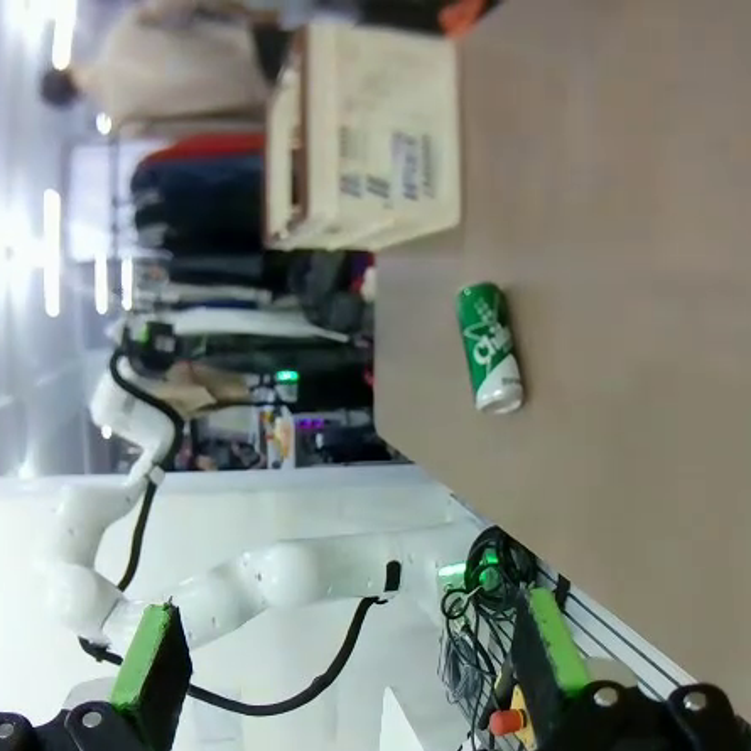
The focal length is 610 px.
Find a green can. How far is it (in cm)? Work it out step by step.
Pixel: (480, 302)
Endpoints: (477, 283), (501, 412)
Size in the image = √((501 − 477)² + (412 − 283)²) = 131 px
Actual size ≈ 14.3 cm
Depth = focal length × actual size / size in the image = 610 × 14.3 / 131 = 66.6 cm
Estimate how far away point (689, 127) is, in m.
0.354
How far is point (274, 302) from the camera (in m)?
1.955
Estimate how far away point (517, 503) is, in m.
0.638
